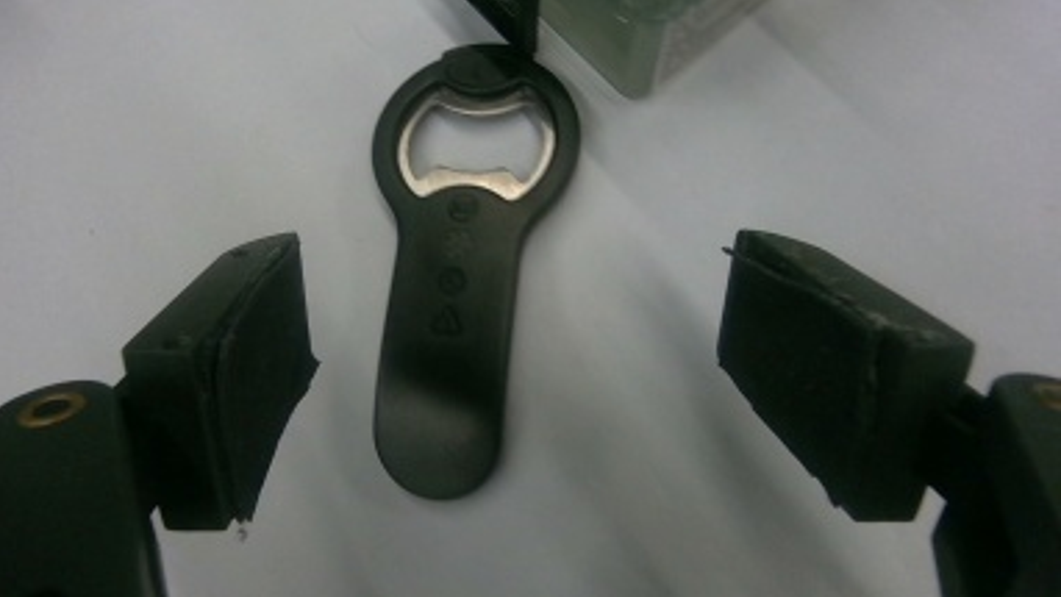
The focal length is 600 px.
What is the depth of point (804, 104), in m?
0.128
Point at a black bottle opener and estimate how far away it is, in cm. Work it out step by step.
Pixel: (465, 212)
Endpoints: (389, 473), (502, 46)
Size in the image = √((502 - 389)² + (473 - 46)²) = 442 px
True size ≈ 9.6 cm
Distance from the camera = focal length × true size / size in the image = 600 × 9.6 / 442 = 13.0 cm
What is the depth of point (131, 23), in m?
0.165
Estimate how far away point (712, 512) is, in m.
0.109
